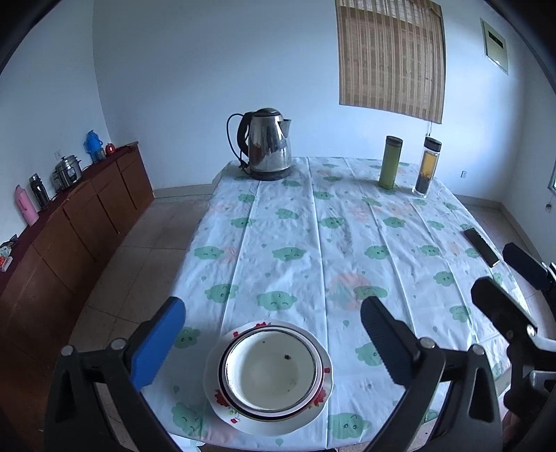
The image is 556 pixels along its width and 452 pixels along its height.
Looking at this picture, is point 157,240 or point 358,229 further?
point 157,240

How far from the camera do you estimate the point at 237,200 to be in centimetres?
64.7

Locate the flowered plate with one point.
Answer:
(222,400)

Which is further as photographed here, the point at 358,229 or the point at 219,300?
the point at 358,229

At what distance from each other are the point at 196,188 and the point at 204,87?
1143 mm

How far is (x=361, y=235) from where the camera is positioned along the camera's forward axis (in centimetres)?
49.5

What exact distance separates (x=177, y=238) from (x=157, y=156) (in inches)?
41.78

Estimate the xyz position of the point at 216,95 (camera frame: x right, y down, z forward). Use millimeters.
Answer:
(-511, -1317, 1595)

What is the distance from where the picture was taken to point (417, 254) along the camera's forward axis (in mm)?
435

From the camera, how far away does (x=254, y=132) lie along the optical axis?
2.166ft

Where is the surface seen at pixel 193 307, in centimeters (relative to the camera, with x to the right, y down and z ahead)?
(-15.2, 13.4, 37.4)

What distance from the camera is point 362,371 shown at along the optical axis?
10.41 inches

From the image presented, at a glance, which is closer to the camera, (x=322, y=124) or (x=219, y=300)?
(x=219, y=300)

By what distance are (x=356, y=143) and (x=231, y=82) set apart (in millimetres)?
1317

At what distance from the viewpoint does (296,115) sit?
1.704 meters

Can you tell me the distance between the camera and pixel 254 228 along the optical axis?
0.537m

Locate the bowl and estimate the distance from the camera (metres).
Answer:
[271,372], 0.253 metres

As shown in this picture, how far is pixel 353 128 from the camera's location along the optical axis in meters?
1.722

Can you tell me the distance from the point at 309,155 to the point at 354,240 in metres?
1.683
